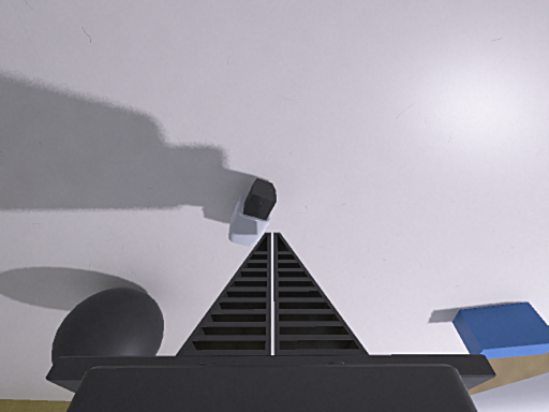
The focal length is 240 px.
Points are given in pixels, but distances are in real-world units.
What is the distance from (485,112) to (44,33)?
6.85 inches

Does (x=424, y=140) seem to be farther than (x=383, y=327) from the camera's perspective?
No

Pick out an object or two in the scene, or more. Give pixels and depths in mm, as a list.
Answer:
- ball (112, 326): 153 mm
- block (503, 330): 213 mm
- plug (252, 214): 122 mm

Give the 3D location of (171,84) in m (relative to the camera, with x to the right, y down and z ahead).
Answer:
(-0.041, -0.048, 0.096)

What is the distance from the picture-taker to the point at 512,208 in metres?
0.145

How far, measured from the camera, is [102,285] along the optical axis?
193mm

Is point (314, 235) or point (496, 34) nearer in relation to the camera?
point (496, 34)

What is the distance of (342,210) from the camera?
5.66 inches

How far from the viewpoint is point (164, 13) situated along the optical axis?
0.268ft

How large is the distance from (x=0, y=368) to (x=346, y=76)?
52.7 cm

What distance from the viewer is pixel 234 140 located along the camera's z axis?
0.113 meters

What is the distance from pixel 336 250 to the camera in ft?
0.553

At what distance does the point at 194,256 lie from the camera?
171mm

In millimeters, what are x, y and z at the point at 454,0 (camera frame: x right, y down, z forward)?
(60, -68, 81)

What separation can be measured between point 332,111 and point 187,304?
19.8 centimetres

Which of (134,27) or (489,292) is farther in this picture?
(489,292)

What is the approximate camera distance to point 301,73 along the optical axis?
0.095m

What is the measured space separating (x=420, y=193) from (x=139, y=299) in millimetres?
197
